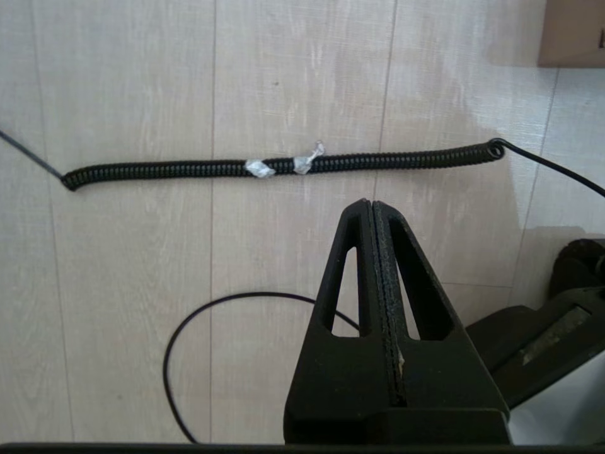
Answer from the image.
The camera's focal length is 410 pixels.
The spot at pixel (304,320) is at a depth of 22.2 in.
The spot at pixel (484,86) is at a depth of 18.4 in.
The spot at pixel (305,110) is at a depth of 19.2 in.
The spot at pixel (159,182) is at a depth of 20.5 in.
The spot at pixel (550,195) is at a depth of 19.5 in.
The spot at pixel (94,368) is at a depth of 23.6 in.
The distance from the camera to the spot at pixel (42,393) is 24.2 in.
